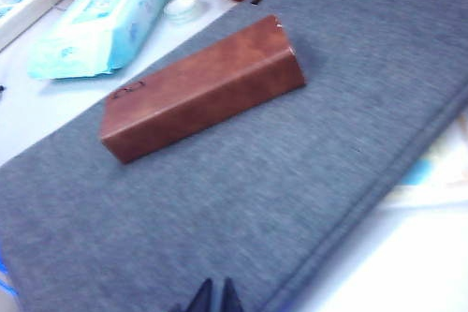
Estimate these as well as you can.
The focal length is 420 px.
lateral correction for the case (cm; count right as positive) = -3.6
the case offset from the fingertips along pointing direction (cm) = 22.3
